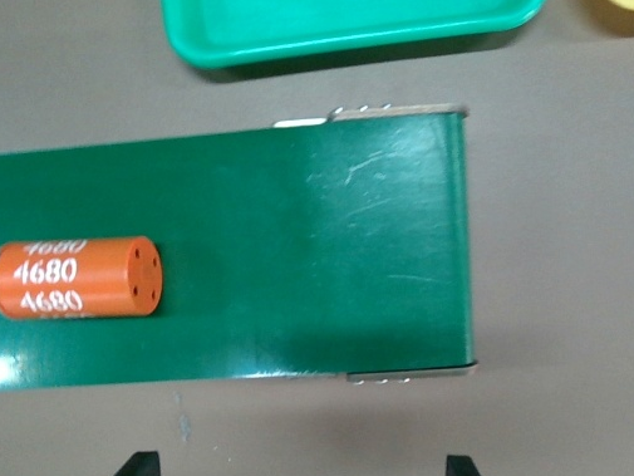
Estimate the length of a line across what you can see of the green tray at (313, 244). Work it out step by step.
Real span ~ 14.5 cm
Opposite edges: (193, 137), (204, 378)
Span in the image = sqrt((204 - 193)**2 + (378 - 137)**2) = 241 px
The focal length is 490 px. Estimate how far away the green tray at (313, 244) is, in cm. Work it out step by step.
Depth = focal length * real span / span in the image = 490 * 14.5 / 241 = 29.5 cm
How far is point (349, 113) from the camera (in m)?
0.281
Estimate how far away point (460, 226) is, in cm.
28.9
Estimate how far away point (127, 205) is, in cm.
29.2
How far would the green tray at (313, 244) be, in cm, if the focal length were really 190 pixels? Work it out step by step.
Depth = focal length * real span / span in the image = 190 * 14.5 / 241 = 11.4 cm
